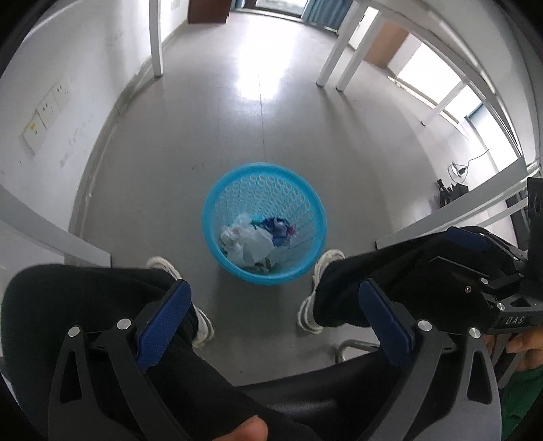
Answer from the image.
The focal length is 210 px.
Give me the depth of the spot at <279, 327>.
I'd estimate 58.8 cm.
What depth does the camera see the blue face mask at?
I can't answer that: there isn't a blue face mask in the photo.
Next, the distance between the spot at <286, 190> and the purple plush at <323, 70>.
I don't see a purple plush.
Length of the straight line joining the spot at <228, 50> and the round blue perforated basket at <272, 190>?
I'd say 133.1 cm.
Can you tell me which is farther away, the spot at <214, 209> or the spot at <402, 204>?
The spot at <402, 204> is deeper.
